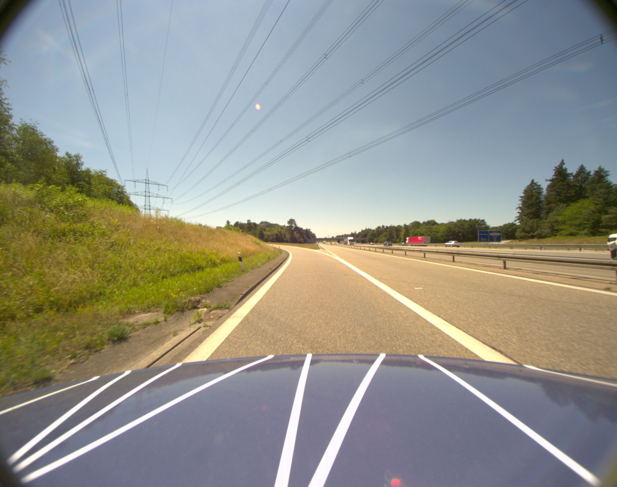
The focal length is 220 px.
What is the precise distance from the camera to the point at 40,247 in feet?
21.3

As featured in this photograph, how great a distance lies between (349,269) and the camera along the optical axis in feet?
45.3

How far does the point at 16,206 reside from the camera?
25.7ft

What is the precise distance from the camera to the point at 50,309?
419 cm

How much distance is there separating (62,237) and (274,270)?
847 centimetres

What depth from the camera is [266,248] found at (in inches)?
1313

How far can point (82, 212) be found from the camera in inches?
394

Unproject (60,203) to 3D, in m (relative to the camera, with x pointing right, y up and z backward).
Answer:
(-10.31, 1.77, -8.97)

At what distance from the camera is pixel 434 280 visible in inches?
368

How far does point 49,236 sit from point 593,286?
1862cm

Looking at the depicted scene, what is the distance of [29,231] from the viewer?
6.72 m

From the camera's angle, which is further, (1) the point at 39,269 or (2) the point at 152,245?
(2) the point at 152,245

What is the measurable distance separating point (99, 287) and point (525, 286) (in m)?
13.2

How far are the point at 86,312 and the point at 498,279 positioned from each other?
1338 cm

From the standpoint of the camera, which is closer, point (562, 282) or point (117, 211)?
point (562, 282)

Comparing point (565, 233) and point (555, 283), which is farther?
point (565, 233)

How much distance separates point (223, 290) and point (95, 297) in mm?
2985

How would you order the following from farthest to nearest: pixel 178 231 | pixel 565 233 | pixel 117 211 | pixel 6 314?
pixel 565 233
pixel 178 231
pixel 117 211
pixel 6 314

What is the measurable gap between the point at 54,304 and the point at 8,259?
8.97 feet

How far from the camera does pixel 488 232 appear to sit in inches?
2968

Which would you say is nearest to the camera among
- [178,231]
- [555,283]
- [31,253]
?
[31,253]

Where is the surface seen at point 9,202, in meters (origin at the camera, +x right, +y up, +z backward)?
(-9.50, 1.37, -6.85)

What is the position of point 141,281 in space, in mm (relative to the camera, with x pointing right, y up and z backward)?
(-5274, -1113, -6808)
